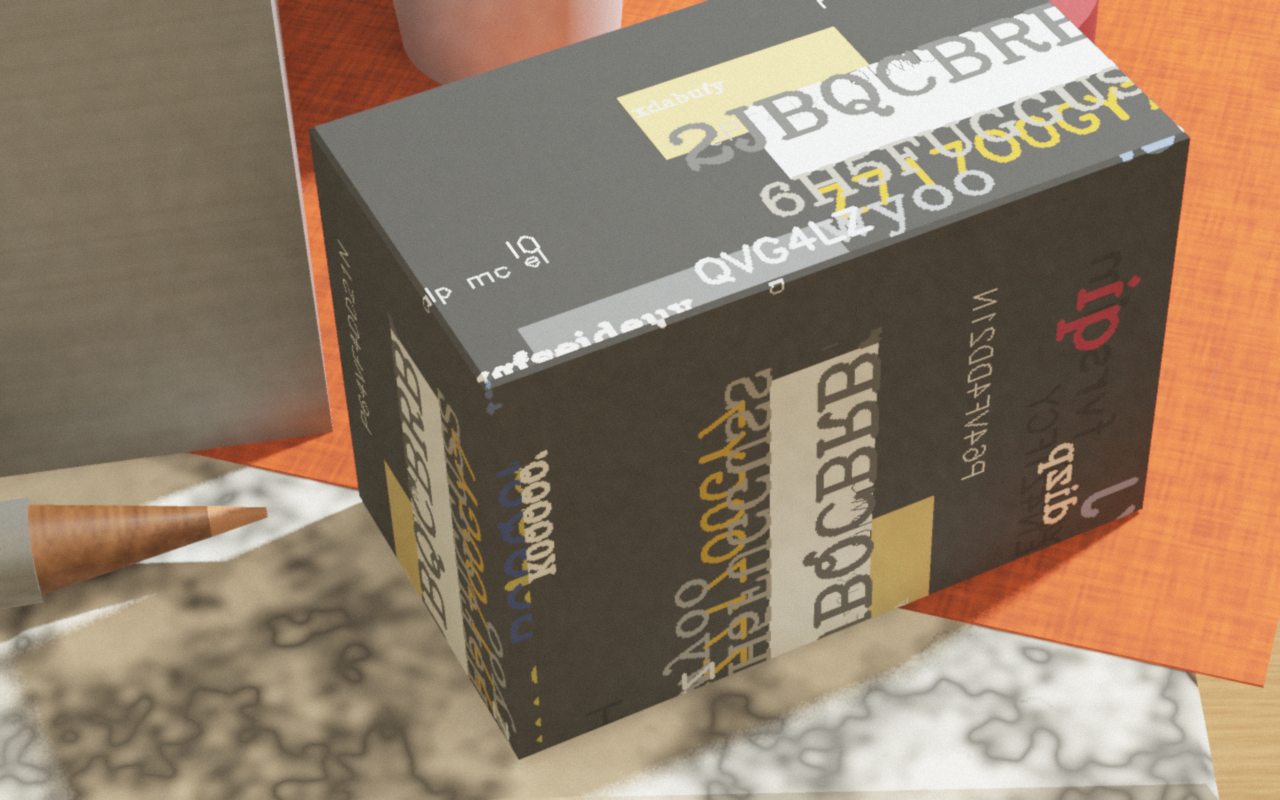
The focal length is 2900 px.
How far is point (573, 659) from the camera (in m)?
0.46
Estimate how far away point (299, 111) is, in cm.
59.5
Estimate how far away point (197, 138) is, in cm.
47.7
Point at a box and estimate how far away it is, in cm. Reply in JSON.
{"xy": [744, 331], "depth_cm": 43.0}
